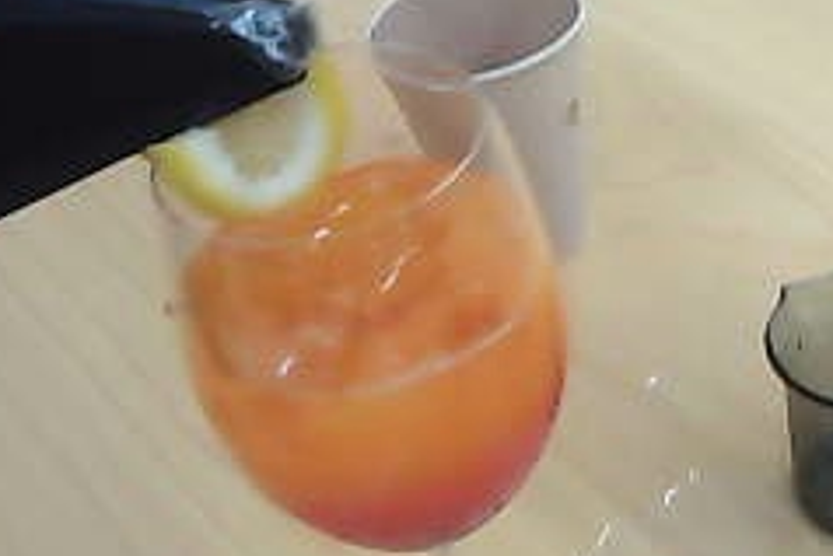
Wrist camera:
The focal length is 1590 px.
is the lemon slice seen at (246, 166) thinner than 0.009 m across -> nope
